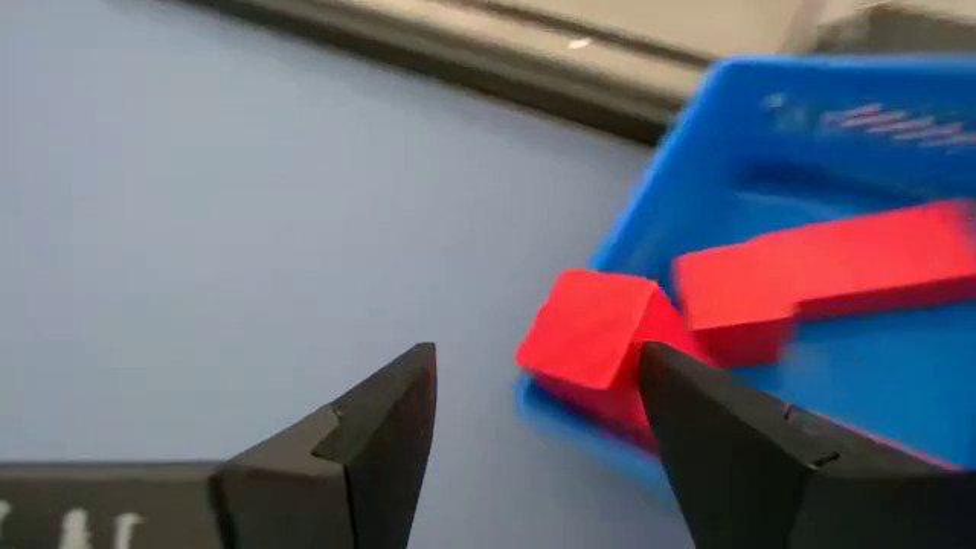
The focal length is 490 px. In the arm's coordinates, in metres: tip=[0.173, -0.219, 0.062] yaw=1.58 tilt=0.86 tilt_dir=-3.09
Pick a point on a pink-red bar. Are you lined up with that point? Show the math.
Pink-red bar: pixel (824, 282)
Where the gripper would land if lowered straight down: (535, 371)
Error right in the picture ≈ 0.092 m
Error up in the picture ≈ 0.035 m
Picture right, in the arm's axes = (cos(yaw), sin(yaw)) = (cos(1.58), sin(1.58)) = (-0.009, 1.000)
Picture up, in the arm's axes = (-sin(yaw), cos(yaw)) = (-1.000, -0.009)
Move = error right × picture right + error up × picture up = 0.092 × (-0.009, 1.000) + 0.035 × (-1.000, -0.009) = (-0.036, 0.092) m
Target = tip + move = (0.173, -0.219) + (-0.036, 0.092) = (0.137, -0.127) m
Distance to move = √((-0.036)² + 0.092²) = 0.099 m
Lined up (within 0.02 m)? 0.099 ≥ 0.02, so no
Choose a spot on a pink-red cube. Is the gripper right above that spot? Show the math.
Pink-red cube: pixel (598, 327)
Where the gripper would land if lowered straight down: (535, 371)
Error right in the picture ≈ 0.014 m
Error up in the picture ≈ 0.009 m
Picture right, in the arm's axes = (cos(yaw), sin(yaw)) = (cos(1.58), sin(1.58)) = (-0.009, 1.000)
Picture up, in the arm's axes = (-sin(yaw), cos(yaw)) = (-1.000, -0.009)
Move = error right × picture right + error up × picture up = 0.014 × (-0.009, 1.000) + 0.009 × (-1.000, -0.009) = (-0.009, 0.014) m
Target = tip + move = (0.173, -0.219) + (-0.009, 0.014) = (0.164, -0.205) m
Distance to move = √((-0.009)² + 0.014²) = 0.017 m
Lined up (within 0.02 m)? 0.017 < 0.02, so yes
